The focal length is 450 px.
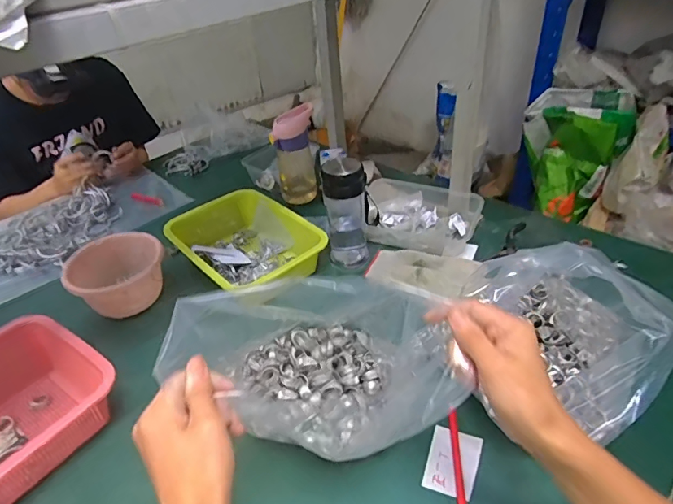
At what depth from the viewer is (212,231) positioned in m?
0.876

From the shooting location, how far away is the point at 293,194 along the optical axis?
98.5cm

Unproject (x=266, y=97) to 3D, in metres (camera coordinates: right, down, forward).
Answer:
(-0.396, -0.872, 2.566)

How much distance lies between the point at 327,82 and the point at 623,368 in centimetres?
80.2

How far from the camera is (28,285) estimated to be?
2.712 feet

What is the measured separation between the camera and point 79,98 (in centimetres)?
116.4

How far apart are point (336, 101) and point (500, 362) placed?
0.815 meters

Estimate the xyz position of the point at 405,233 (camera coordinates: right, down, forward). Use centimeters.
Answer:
(12.4, -3.3, 81.1)

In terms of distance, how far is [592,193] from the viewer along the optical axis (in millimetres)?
1595

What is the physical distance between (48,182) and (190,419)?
0.989m

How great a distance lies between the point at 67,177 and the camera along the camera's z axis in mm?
1053

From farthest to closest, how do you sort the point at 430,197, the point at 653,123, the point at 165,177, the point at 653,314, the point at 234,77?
the point at 234,77
the point at 653,123
the point at 165,177
the point at 430,197
the point at 653,314

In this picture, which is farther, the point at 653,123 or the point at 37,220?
the point at 653,123

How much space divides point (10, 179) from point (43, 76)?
14.24 inches

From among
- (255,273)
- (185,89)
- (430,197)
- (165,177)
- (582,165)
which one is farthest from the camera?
(185,89)

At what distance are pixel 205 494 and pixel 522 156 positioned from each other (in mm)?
1991

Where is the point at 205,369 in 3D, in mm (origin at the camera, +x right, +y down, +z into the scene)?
(-95, 85, 330)

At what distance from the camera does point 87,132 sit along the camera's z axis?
119.7cm

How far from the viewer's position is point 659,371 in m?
0.422

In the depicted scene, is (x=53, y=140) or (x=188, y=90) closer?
(x=53, y=140)

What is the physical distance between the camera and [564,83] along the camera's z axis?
1805 mm

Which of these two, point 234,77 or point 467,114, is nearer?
point 467,114

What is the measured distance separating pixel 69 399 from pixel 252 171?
0.610 metres
